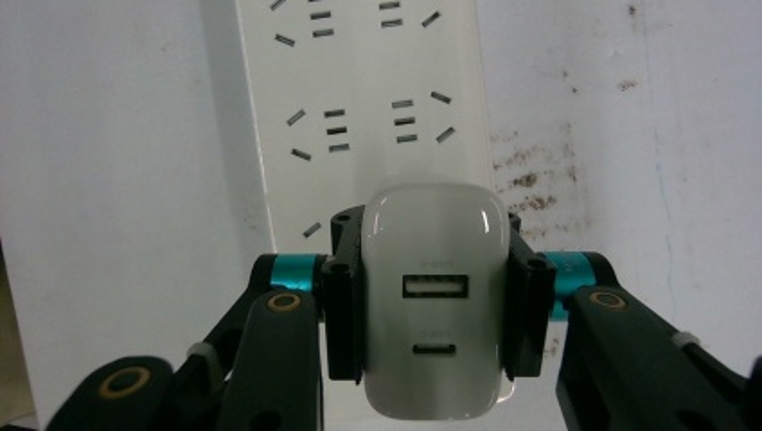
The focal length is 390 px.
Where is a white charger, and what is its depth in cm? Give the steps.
Location: (435, 219)
Edges: (367, 299), (504, 299)
Span in pixels = 504 - 367 = 137 px
Real span ≈ 2.9 cm
Depth = focal length * real span / span in pixels = 390 * 2.9 / 137 = 8.3 cm
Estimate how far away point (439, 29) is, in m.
0.140
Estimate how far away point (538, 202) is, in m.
0.173
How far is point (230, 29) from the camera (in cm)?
16.9
